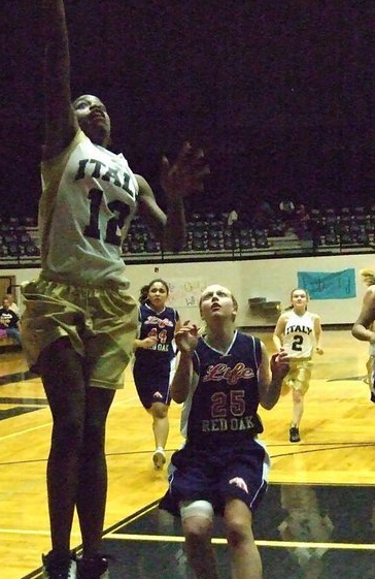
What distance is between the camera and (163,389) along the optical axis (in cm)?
681

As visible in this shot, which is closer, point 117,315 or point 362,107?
point 117,315

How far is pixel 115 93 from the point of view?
18596 mm

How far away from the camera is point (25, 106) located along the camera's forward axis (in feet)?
59.8

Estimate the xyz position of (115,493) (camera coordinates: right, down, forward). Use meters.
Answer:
(-0.52, 1.47, 5.94)

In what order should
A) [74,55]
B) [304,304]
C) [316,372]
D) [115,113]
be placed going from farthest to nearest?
[115,113], [74,55], [316,372], [304,304]

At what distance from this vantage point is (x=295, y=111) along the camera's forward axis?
1965cm

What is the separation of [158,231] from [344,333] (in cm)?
1832

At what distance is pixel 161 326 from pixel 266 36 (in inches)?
433

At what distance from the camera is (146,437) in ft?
27.0

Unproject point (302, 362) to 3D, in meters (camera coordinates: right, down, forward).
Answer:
(1.11, 0.71, 7.99)

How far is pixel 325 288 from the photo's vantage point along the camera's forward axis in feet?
71.2

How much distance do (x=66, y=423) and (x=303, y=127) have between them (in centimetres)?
1997

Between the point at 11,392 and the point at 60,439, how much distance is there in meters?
9.61

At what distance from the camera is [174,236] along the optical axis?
9.73 ft

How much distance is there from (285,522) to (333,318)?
17219 millimetres

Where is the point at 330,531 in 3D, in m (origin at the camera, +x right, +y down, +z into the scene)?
(0.84, 1.41, 4.80)

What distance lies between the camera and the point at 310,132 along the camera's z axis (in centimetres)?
2207

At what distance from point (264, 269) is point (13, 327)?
698 centimetres

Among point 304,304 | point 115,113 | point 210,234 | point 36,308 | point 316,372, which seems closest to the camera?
point 36,308

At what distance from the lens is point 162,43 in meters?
16.5

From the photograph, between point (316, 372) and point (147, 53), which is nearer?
point (316, 372)

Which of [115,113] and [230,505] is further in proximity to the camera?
[115,113]
